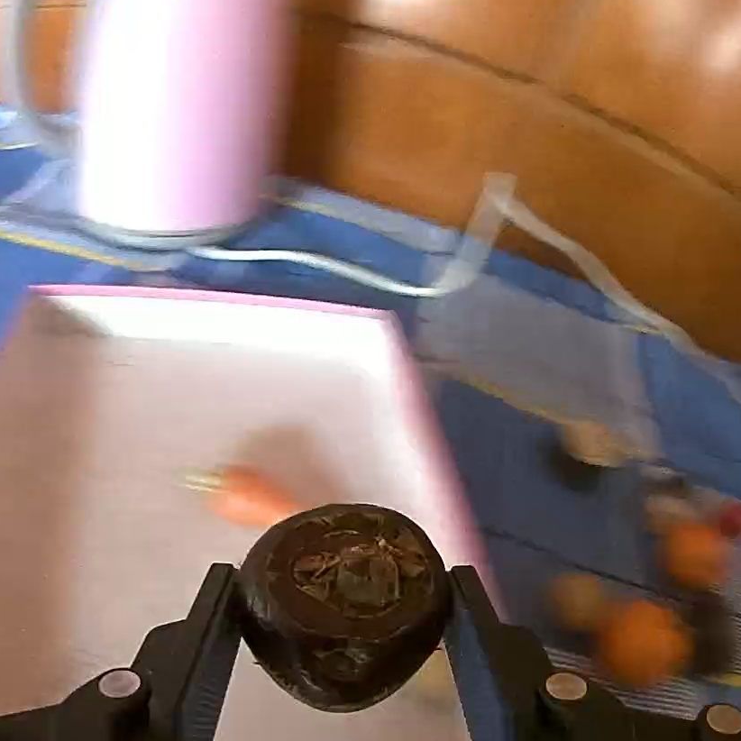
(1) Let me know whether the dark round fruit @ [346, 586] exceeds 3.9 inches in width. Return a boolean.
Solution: false
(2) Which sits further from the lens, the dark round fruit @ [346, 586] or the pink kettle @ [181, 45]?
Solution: pink kettle
